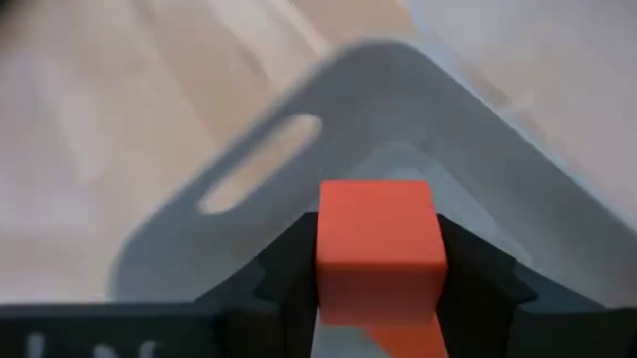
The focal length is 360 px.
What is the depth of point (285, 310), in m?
0.062
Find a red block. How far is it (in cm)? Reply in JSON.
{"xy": [378, 251], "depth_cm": 8.6}
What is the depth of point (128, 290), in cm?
13.3
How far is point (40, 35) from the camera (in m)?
0.303
